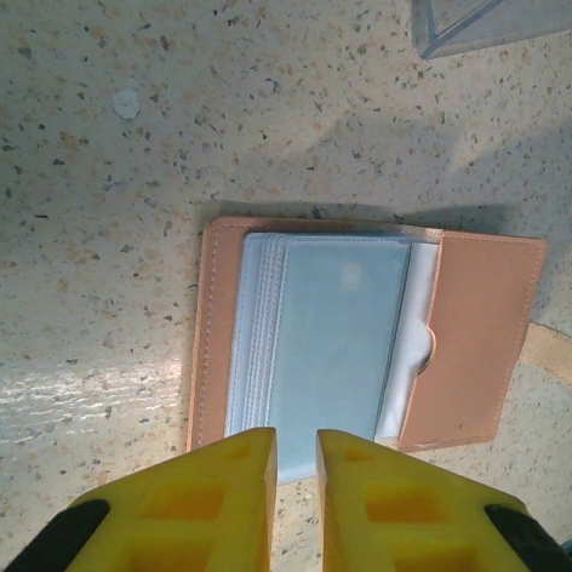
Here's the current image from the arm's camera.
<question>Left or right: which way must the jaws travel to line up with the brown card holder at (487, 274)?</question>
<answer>right</answer>
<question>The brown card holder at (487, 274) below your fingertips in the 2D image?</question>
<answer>no</answer>
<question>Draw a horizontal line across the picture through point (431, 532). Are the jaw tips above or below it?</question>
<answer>above</answer>
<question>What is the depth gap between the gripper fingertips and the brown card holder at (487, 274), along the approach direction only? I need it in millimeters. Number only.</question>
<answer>119</answer>
